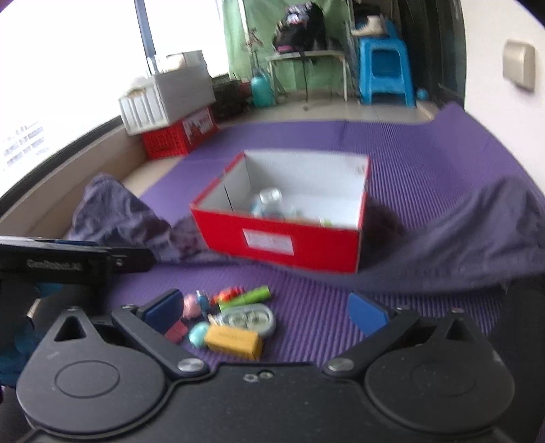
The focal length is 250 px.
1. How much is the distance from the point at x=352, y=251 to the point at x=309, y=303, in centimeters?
10.3 cm or so.
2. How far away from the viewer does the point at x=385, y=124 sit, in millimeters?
Roughly 947 mm.
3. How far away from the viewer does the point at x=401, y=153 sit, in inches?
I'd estimate 27.8 in.
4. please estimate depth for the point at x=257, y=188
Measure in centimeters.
59.9 cm from the camera.
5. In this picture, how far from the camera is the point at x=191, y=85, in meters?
Close to 0.981 m.
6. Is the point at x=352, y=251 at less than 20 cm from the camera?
Nope
